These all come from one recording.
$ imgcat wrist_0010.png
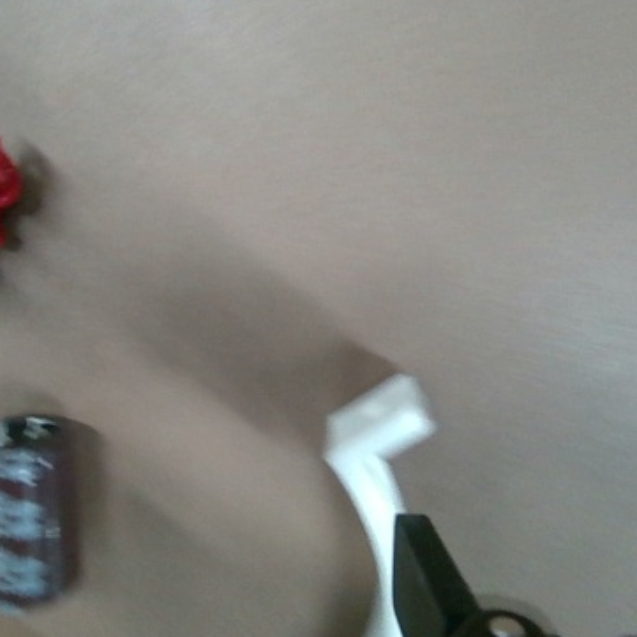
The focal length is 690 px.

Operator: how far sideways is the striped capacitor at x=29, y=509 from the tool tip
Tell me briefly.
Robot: About 43mm to the left.
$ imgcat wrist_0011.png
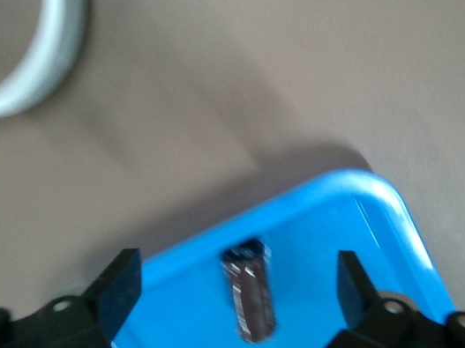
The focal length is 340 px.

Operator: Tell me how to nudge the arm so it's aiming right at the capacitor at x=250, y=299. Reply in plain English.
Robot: 3mm to the right and 48mm down in the end effector's frame.
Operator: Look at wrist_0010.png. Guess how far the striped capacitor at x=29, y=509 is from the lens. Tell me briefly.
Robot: 175mm.
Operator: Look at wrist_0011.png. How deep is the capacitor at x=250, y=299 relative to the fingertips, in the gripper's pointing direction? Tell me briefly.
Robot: Around 56mm to go.
